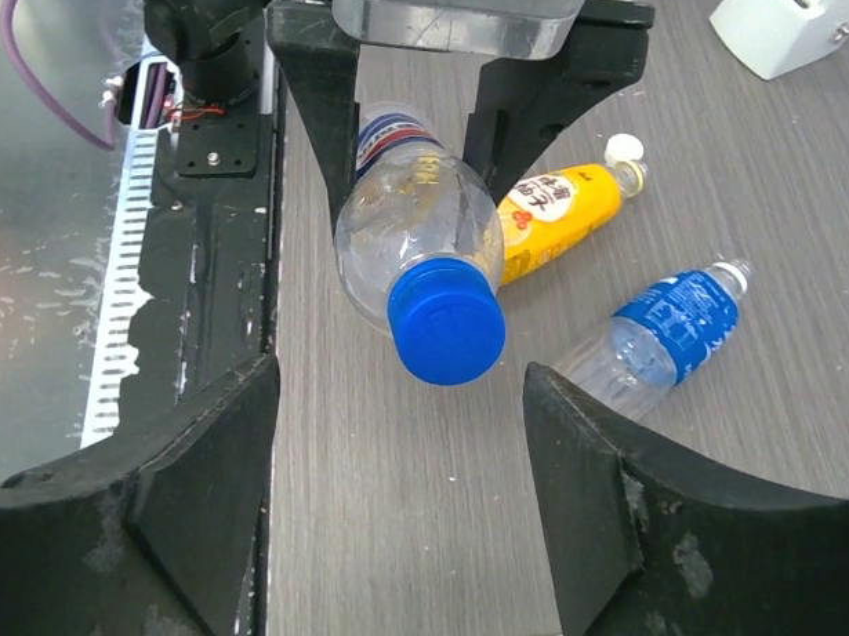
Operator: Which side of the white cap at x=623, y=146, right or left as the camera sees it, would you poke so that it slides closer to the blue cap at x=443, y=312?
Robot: right
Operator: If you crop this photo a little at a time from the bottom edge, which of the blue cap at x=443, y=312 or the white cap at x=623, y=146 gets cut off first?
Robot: the blue cap
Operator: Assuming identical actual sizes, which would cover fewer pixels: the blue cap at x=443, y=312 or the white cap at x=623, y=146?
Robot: the white cap
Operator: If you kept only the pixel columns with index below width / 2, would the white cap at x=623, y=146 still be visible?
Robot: no
